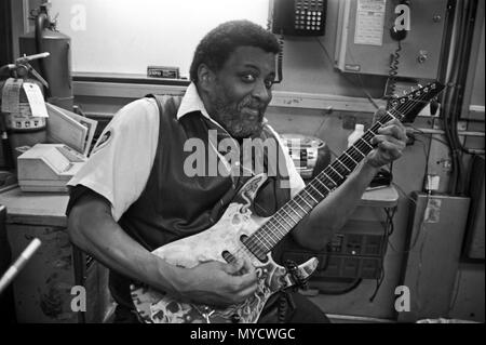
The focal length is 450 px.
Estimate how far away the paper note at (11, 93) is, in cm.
164.9
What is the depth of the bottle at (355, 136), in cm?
193.3
